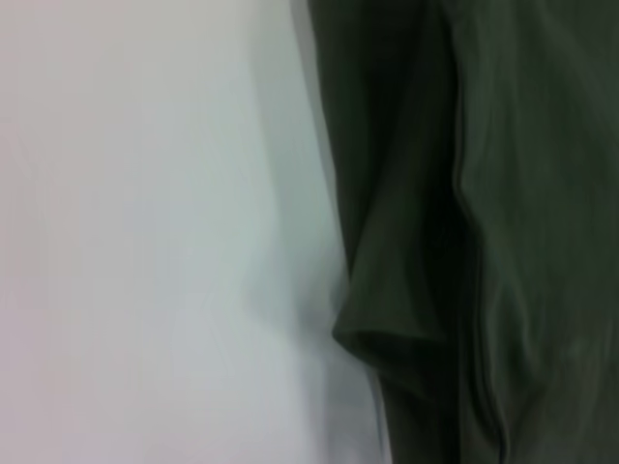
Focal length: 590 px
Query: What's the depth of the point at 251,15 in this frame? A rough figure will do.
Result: Roughly 20 centimeters from the viewpoint.
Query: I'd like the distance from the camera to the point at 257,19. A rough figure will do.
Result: 21 centimeters from the camera.
